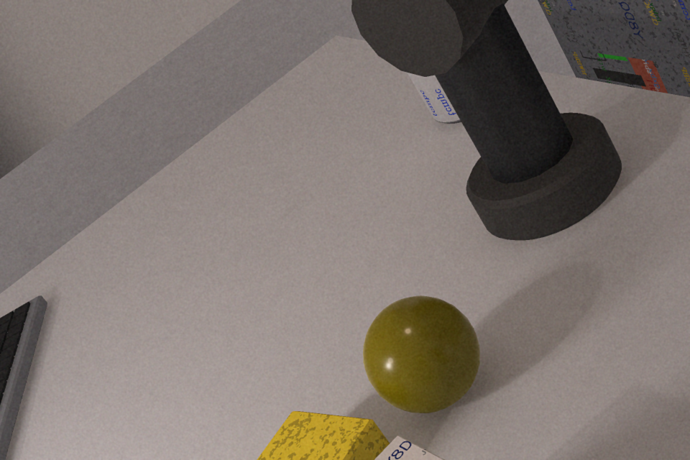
How much farther off is pixel <432, 292> than the ball at <421, 354> (cm)? 14 centimeters
So which is further, pixel <106, 116> or pixel <216, 362>? pixel <106, 116>
Tell me if pixel <8, 282> is farther away than pixel <26, 435>. yes
Tell me the distance between the camera and pixel <418, 299>. (Unit: cm) 62 centimeters
Would you say pixel <604, 129> sits under 33 centimeters away from the camera? no
Find the distance between pixel <8, 282> and the ball at <421, 354>. (Unit: cm) 333 centimeters
